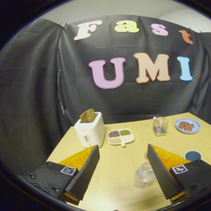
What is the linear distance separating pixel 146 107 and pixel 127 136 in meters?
0.419

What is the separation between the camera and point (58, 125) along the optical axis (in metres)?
0.810

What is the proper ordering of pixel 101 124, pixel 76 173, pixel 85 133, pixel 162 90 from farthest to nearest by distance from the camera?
pixel 162 90
pixel 101 124
pixel 85 133
pixel 76 173

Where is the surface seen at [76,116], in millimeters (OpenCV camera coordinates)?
(-291, 121, 904)

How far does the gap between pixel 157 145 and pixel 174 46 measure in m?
1.010

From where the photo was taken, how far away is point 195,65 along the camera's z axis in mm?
591

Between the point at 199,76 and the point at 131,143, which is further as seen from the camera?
the point at 199,76

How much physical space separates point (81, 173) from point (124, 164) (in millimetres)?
346

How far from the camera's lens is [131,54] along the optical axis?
2.229ft

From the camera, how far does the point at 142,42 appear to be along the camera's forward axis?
62.5cm

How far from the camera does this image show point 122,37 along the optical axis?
2.080 ft

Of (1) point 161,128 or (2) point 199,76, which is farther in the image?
(2) point 199,76

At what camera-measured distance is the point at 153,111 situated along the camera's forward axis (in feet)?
2.665

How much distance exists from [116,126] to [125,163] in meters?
0.378

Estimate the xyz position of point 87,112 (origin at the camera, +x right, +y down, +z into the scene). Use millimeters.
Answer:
(-99, 42, 525)

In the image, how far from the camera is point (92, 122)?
47.1 cm

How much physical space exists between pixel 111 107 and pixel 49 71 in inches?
27.20

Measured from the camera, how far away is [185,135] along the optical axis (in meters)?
0.408

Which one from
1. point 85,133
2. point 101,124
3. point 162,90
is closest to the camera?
point 85,133

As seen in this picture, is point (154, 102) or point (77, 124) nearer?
point (77, 124)

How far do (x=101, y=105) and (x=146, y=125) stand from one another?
423 mm

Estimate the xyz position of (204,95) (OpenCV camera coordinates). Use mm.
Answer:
(1063, -151, 615)

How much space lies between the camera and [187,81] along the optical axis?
670 mm
